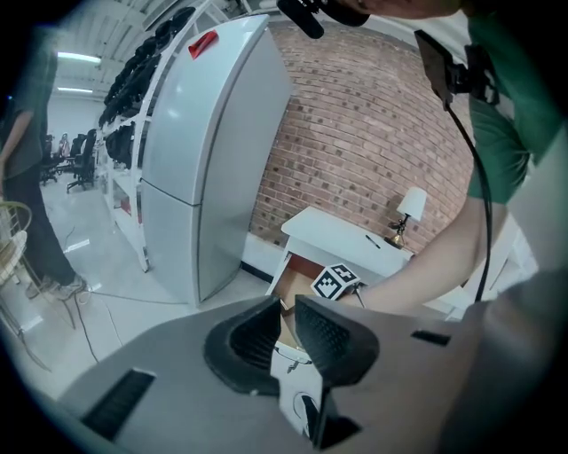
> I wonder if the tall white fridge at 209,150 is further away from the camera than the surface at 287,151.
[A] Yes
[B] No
B
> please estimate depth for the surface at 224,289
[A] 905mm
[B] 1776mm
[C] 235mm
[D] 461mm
A
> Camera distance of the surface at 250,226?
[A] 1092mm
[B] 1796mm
A
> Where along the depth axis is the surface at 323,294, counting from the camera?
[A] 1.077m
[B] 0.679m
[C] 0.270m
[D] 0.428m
C
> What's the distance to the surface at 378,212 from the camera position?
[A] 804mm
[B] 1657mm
A
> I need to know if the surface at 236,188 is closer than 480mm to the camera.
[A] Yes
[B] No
B
